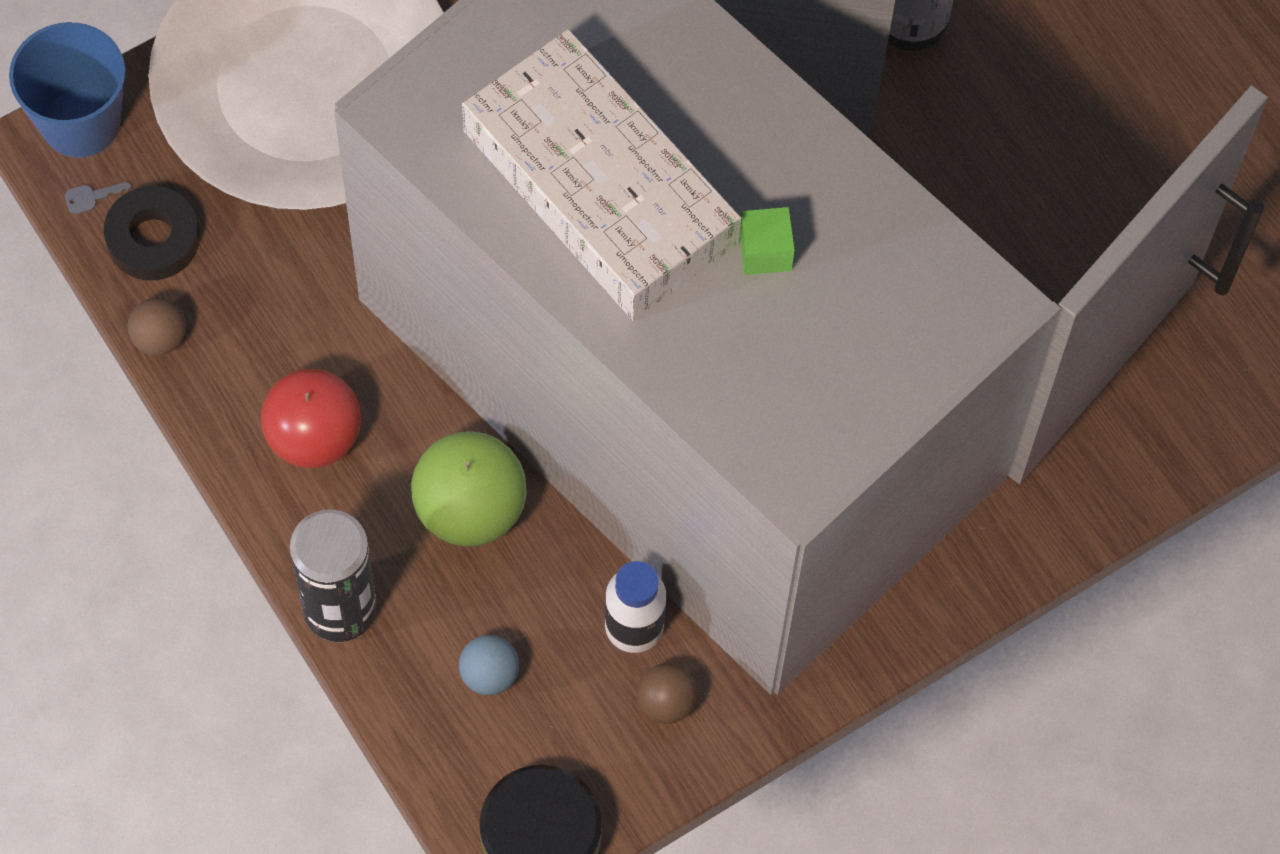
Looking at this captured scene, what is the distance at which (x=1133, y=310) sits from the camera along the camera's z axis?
94.68 inches

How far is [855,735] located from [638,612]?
873mm

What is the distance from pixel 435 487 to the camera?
2.412m

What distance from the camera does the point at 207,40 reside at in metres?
2.617

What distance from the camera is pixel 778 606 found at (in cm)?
227.1

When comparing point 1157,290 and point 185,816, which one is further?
point 185,816

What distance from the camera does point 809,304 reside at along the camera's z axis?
2.220 metres

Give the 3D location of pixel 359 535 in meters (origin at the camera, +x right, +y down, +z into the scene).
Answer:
(-0.192, 0.074, 2.328)

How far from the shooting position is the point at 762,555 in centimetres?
222.1

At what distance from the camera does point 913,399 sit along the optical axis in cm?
219.6

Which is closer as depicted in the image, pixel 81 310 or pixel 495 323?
pixel 495 323

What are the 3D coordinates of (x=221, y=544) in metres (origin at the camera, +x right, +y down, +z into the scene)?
(-0.403, 0.113, 3.270)

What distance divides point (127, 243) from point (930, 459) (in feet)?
2.171

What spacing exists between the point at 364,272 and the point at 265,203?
11.7 centimetres

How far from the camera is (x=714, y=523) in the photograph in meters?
2.253

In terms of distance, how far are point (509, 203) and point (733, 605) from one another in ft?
1.074

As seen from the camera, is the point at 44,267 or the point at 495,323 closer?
the point at 495,323
